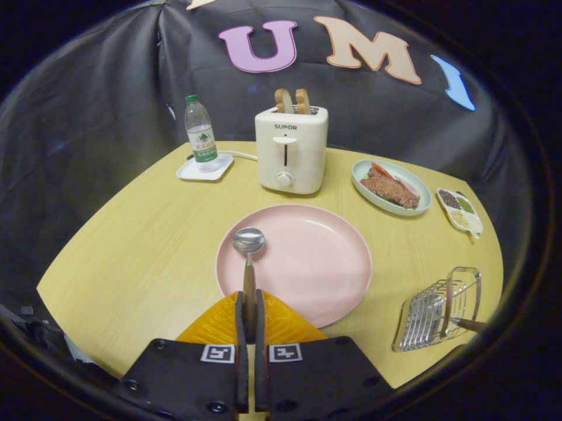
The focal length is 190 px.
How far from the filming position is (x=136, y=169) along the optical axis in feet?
2.059

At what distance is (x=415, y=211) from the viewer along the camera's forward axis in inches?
12.16

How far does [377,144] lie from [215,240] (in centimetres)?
63.2

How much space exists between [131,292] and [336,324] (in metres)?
0.286

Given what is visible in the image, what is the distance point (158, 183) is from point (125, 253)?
0.832ft

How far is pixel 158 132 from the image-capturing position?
63.2cm

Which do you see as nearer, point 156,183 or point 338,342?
point 338,342

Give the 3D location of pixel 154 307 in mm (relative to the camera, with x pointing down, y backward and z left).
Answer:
(148, -180, 162)

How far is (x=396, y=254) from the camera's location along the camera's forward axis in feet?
0.884

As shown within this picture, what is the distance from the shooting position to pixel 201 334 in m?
0.073

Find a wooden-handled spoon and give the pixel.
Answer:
(248, 249)

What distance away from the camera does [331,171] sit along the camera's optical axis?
1.563 feet

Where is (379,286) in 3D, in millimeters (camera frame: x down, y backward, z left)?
(118, -224, -143)

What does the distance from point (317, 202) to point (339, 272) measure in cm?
17.3

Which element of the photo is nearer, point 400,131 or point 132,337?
point 132,337

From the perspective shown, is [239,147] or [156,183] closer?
[156,183]

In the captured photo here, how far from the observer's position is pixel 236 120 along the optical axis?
65.0 centimetres

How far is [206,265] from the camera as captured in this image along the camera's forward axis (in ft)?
0.809
